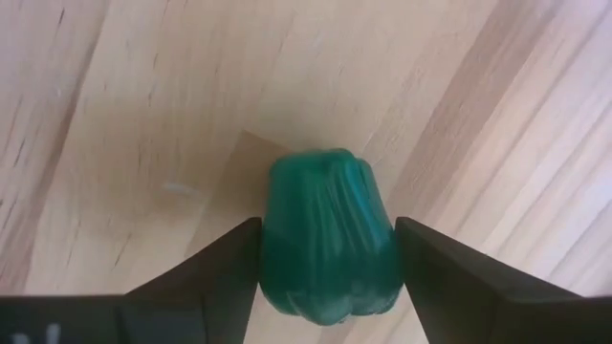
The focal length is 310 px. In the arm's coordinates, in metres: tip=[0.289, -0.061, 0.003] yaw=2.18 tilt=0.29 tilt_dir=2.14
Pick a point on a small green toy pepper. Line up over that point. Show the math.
Small green toy pepper: at (332, 242)
Going straight down, the gripper lands at: (333, 225)
Offset right in the image ≈ -0.008 m
Offset up in the image ≈ 0.007 m (measured in the arm's xy plane; from this camera angle, the point appears below the landing spot)
Image right, in the arm's axes = (cos(yaw), sin(yaw)) = (cos(2.18), sin(2.18)) = (-0.572, 0.820)
Image up, in the arm's axes = (-sin(yaw), cos(yaw)) = (-0.820, -0.572)
Move = offset right × image right + offset up × image up = -0.008 × (-0.572, 0.820) + 0.007 × (-0.820, -0.572) = (-0.001, -0.011) m
New position = tip + move = (0.289, -0.061) + (-0.001, -0.011) = (0.288, -0.072) m
Length of the move = √((-0.001)² + (-0.011)²) = 0.011 m
Lined up before moving (within 0.02 m)? 0.011 < 0.02, so yes
